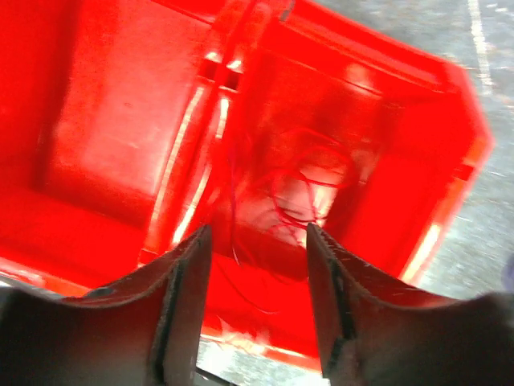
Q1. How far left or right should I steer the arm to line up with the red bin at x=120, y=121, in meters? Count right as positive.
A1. -0.090

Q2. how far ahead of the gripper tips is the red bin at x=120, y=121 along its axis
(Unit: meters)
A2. 0.088

